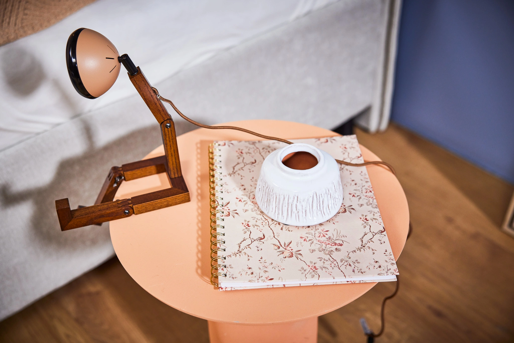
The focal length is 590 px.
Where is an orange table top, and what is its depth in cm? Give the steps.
Position in the image: (188, 237)
Endpoints: (112, 241), (406, 231)
Apparent span = √((406 - 112)² + (241 - 231)²) = 294 px
True span ≈ 43.2 cm
Depth = focal length × true span / apparent span = 590 × 43.2 / 294 = 86.7 cm
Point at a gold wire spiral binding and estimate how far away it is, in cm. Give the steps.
Position in the image: (215, 213)
Endpoints: (213, 143), (217, 286)
Apparent span = √((217 - 213)² + (286 - 143)²) = 143 px
True span ≈ 21.6 cm
Depth = focal length × true span / apparent span = 590 × 21.6 / 143 = 89.1 cm
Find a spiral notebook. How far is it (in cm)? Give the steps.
Position in the image: (287, 244)
Endpoints: (210, 206), (389, 249)
Apparent span = √((389 - 210)² + (249 - 206)²) = 184 px
True span ≈ 26.3 cm
Depth = focal length × true span / apparent span = 590 × 26.3 / 184 = 84.3 cm
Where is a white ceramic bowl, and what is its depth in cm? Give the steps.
Position in the image: (300, 188)
Endpoints: (257, 186), (341, 190)
Apparent span = √((341 - 257)² + (190 - 186)²) = 84 px
True span ≈ 11.8 cm
Depth = focal length × true span / apparent span = 590 × 11.8 / 84 = 82.9 cm
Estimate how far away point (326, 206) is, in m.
0.836
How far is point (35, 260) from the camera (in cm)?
113.6
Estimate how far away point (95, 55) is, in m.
0.784
